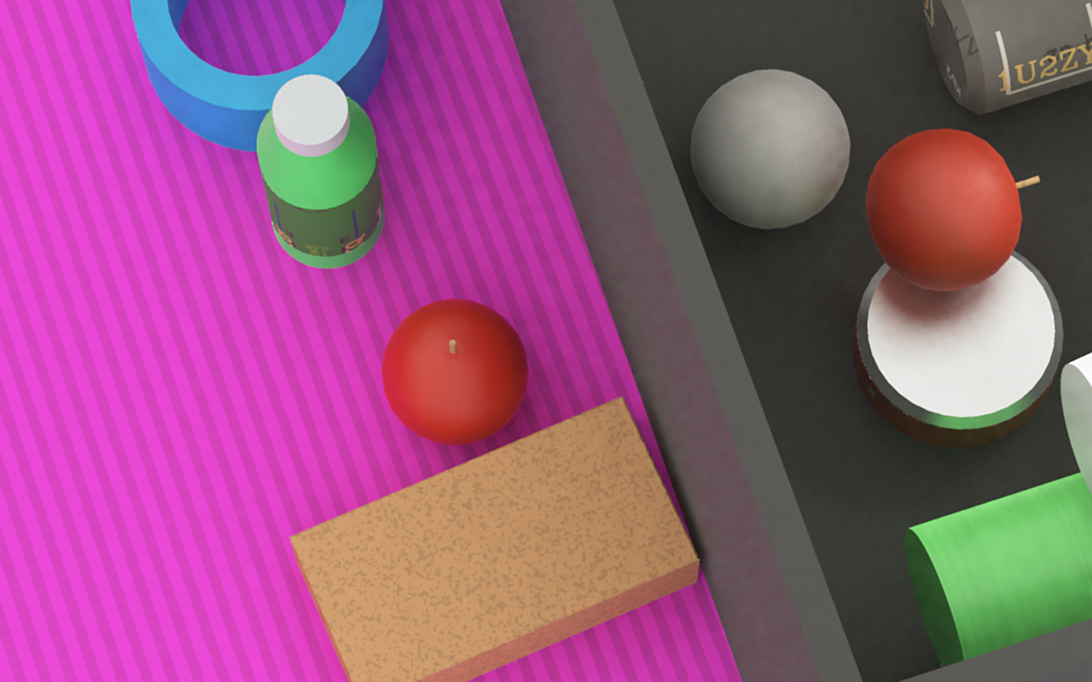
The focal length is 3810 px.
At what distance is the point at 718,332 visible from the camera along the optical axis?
4.515ft

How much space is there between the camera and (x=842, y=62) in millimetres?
1644

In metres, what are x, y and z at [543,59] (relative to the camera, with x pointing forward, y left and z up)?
(1.568, 0.001, 0.116)

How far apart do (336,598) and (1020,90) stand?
0.358 metres

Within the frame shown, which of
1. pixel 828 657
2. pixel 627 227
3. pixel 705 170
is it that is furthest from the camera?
pixel 705 170

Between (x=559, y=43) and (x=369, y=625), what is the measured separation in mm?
245

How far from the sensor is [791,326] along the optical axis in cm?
160.6

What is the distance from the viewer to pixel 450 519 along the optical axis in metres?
1.545

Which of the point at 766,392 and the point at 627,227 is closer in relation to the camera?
the point at 627,227

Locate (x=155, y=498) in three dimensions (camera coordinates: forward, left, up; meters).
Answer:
(1.587, 0.162, -0.066)

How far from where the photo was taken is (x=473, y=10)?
5.434ft

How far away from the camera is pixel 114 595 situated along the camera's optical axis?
5.162ft

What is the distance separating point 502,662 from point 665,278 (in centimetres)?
22.4

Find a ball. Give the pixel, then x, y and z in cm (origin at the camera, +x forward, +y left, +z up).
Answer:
[769,149], at (156.3, -9.2, 7.9)

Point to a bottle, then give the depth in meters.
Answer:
[321,173], 1.530 meters

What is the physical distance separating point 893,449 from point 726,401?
0.236m

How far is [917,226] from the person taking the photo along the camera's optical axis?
1.521 m

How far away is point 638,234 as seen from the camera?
1.444 meters
